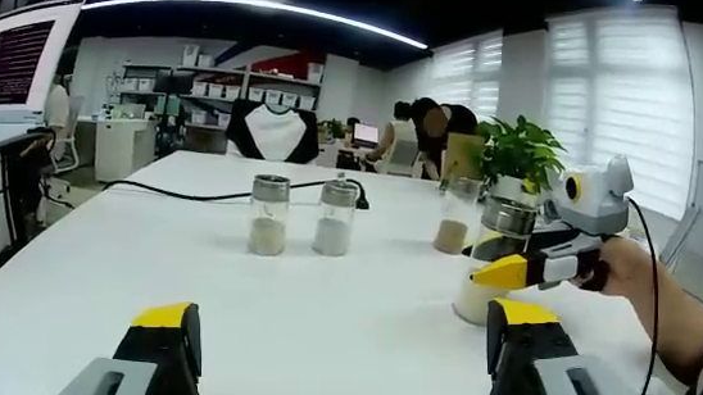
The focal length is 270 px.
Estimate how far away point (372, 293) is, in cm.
26.4
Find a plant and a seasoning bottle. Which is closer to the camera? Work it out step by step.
Plant: pixel (518, 150), depth ≈ 80.0 cm
Seasoning bottle: pixel (270, 189), depth ≈ 28.7 cm
Depths: 28.7 < 80.0
Closer: seasoning bottle
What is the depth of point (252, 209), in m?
0.296
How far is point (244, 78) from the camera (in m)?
4.301
